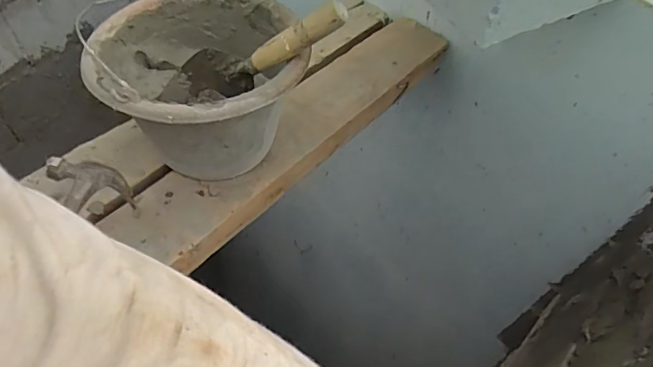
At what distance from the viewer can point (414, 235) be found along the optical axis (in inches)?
51.39

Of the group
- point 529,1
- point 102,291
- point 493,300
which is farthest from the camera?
point 493,300

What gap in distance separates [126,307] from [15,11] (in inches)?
49.75

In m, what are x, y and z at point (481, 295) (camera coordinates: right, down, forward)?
(0.373, 0.272, 1.225)

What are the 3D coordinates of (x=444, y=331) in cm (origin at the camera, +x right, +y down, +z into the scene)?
(31.6, 40.2, 136.2)

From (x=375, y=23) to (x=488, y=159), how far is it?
0.337 meters

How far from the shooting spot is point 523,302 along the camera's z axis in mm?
1128

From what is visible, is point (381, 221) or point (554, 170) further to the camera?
point (381, 221)

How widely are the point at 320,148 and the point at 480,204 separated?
1.656 ft

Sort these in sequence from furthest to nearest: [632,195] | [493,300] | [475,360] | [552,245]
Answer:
[475,360] → [493,300] → [552,245] → [632,195]

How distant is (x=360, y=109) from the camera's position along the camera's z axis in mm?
737

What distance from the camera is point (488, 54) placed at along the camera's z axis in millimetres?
818

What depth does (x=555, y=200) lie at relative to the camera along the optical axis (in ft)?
2.957

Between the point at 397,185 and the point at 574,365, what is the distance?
69.3cm

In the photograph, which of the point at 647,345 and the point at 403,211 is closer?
the point at 647,345

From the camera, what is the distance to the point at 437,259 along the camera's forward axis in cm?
128.8

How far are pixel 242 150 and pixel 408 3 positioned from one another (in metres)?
0.577

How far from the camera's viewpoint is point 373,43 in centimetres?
84.3

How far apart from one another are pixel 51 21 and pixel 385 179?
0.924 metres

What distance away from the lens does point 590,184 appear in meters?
0.836

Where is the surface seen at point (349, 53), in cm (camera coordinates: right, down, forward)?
(3.7, -21.4, 82.0)

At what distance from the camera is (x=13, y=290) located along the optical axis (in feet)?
0.437

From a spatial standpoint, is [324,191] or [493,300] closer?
[493,300]
